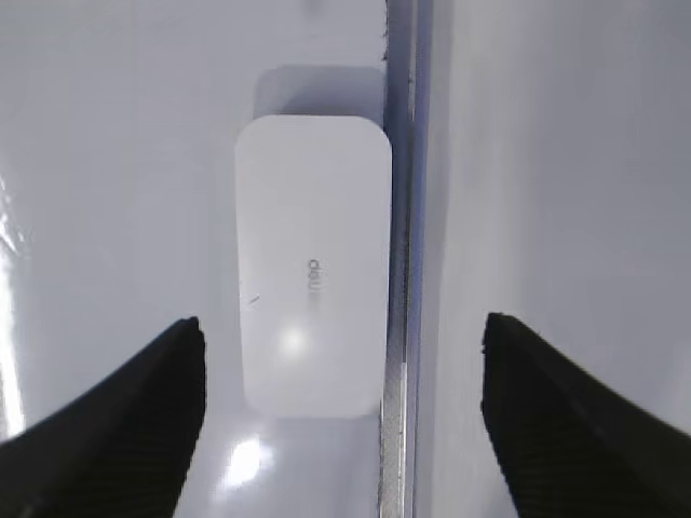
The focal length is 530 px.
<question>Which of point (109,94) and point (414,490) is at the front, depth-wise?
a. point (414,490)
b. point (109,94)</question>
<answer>b</answer>
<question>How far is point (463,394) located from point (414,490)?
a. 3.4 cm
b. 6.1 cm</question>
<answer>b</answer>
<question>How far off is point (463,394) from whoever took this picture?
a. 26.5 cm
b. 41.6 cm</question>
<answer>a</answer>
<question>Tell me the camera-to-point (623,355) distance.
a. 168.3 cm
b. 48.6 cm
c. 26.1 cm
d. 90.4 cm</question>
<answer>c</answer>
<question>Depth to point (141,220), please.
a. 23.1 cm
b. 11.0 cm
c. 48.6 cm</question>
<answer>a</answer>
